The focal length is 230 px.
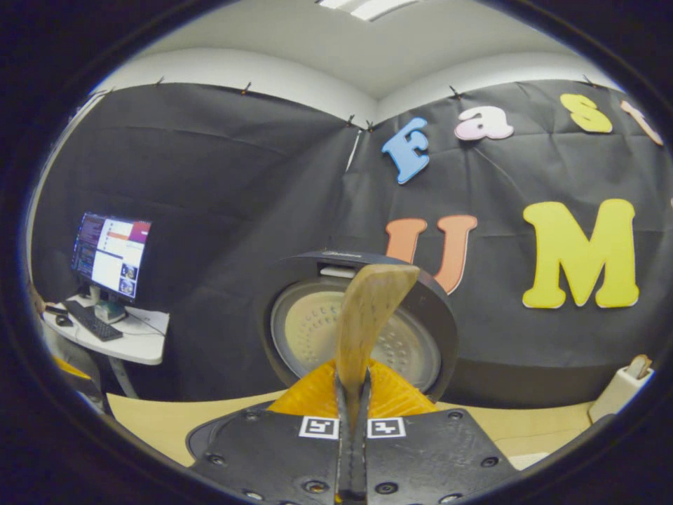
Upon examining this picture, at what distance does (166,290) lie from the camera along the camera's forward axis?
806mm

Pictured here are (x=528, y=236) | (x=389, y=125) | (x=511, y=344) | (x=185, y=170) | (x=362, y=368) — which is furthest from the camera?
(x=389, y=125)

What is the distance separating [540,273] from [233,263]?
1049mm

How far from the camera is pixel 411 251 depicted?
0.757 m

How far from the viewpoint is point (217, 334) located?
798 mm

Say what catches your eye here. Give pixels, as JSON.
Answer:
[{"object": "white chopstick holder", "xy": [620, 389]}, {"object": "small white side desk", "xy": [136, 344]}, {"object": "raised lid", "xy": [297, 330]}, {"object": "lit monitor", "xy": [109, 256]}]

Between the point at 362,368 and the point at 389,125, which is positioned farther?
the point at 389,125

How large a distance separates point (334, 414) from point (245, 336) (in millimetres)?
866

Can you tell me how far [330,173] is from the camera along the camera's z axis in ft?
3.535

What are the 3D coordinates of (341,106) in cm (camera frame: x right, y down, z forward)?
(1.9, -116.9, 131.9)

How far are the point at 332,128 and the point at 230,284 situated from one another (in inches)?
41.30

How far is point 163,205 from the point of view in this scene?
2.690 feet

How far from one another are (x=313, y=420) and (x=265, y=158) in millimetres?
1162

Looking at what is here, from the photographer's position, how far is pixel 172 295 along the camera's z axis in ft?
2.659

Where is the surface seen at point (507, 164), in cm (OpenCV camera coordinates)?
(53.9, -34.2, 54.3)

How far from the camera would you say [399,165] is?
3.021 feet

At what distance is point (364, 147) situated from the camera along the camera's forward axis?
112.9 cm

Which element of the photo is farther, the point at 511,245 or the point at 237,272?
the point at 237,272
